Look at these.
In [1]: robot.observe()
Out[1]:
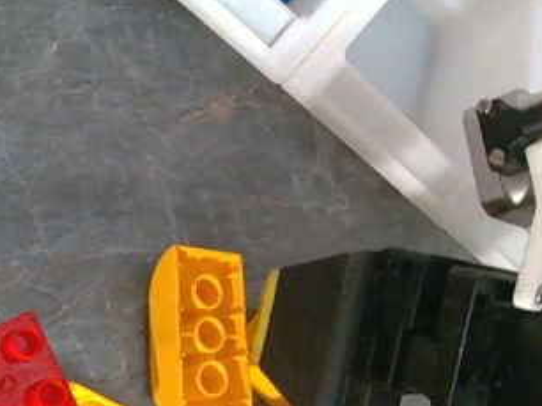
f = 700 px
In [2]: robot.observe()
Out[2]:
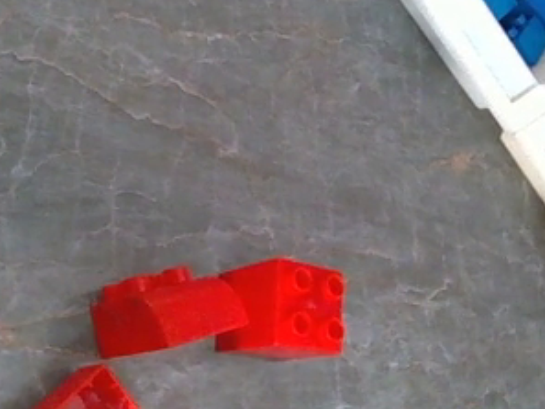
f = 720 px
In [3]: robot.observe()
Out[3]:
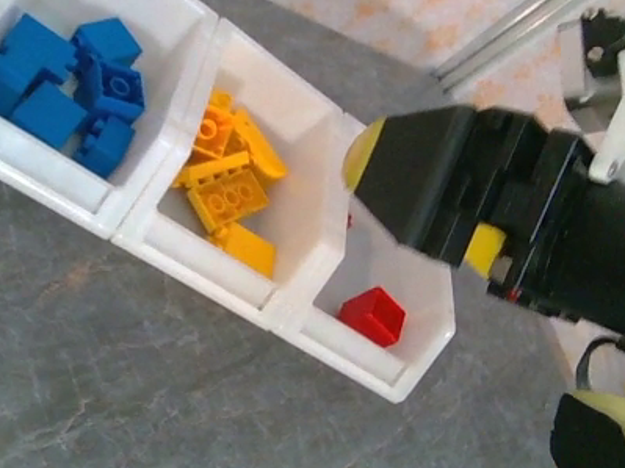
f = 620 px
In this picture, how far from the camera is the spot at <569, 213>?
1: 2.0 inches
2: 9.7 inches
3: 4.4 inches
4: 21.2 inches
2

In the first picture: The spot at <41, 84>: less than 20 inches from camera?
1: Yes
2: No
1

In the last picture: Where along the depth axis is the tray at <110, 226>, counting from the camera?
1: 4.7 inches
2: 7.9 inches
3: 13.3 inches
3

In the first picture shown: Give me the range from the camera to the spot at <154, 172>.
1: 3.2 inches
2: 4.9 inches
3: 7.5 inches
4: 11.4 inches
4

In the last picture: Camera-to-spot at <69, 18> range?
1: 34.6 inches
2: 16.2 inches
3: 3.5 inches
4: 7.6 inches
2

